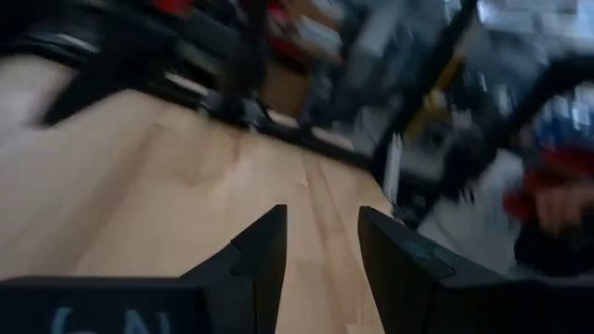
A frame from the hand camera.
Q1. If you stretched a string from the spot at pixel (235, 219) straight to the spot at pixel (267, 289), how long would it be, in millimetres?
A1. 317 mm

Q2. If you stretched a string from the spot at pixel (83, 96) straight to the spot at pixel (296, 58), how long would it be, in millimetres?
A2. 2364 mm

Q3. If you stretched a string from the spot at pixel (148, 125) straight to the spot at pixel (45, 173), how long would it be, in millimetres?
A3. 195 mm

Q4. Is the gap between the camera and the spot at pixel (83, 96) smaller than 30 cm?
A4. yep

